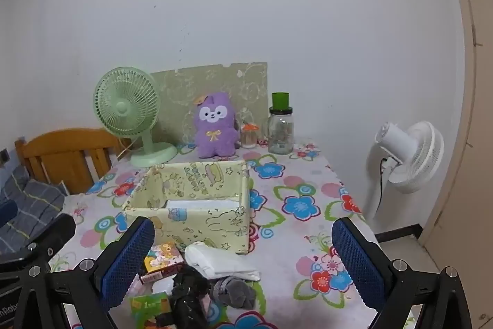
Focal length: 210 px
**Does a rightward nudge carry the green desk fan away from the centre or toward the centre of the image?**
toward the centre

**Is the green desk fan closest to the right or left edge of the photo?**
left

